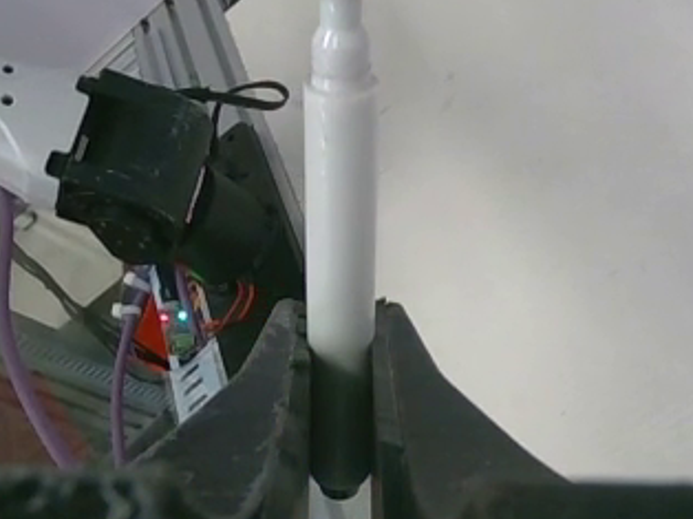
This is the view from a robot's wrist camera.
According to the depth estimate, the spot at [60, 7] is 733 millimeters from the camera.
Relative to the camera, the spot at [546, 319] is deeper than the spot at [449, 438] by 327 millimeters.
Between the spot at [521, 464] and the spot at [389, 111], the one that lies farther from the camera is the spot at [389, 111].
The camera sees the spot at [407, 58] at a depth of 545 millimeters.
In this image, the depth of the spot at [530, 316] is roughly 419 millimeters.
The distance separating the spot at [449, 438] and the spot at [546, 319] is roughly 338 millimeters.
